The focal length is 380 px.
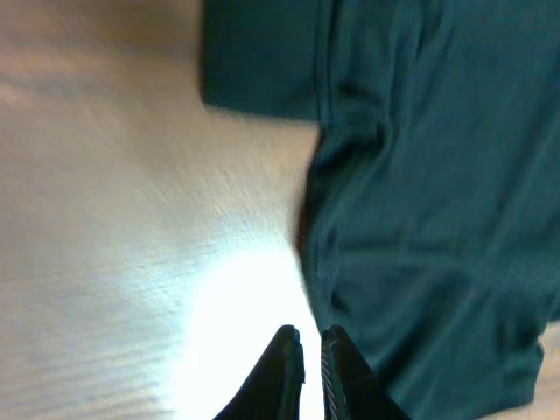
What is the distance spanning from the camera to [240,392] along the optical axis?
0.062m

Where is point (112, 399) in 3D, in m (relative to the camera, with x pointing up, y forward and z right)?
(-0.106, 0.218, -0.093)

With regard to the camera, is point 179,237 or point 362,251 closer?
point 179,237

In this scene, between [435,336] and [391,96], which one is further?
[435,336]

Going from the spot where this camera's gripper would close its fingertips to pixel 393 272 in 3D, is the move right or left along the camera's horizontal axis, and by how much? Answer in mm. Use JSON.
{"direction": "right", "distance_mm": 67}

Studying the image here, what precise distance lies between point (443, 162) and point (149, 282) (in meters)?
0.193

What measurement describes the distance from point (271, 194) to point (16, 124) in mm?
128

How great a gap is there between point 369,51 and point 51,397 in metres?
0.259

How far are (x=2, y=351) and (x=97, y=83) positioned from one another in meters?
0.144

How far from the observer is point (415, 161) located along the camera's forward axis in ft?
0.769

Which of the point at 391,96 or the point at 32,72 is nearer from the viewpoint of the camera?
the point at 32,72

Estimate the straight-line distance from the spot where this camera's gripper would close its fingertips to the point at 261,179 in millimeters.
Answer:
134

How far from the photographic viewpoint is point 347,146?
22.4 centimetres

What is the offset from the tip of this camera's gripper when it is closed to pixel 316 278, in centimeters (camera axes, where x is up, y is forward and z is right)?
(-0.8, 13.6, 1.5)

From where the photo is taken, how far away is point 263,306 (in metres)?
0.228

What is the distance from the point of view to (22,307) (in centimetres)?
20.2

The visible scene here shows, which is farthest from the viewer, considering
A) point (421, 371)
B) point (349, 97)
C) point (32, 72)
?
point (421, 371)

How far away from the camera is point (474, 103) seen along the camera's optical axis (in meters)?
0.237

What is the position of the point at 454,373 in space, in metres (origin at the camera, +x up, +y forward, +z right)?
(-0.118, 0.260, 0.125)

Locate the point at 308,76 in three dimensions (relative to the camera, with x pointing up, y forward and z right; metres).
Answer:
(0.075, 0.212, 0.016)

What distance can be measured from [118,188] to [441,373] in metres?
0.241

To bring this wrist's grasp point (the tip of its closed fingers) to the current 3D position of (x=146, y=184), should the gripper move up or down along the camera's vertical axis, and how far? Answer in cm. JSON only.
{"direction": "up", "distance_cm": 4.7}

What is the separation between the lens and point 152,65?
0.648ft

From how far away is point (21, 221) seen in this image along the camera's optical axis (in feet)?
0.645

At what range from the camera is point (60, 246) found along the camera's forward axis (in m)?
0.201

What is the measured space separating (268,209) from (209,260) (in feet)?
0.145

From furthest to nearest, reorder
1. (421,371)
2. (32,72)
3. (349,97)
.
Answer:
1. (421,371)
2. (349,97)
3. (32,72)
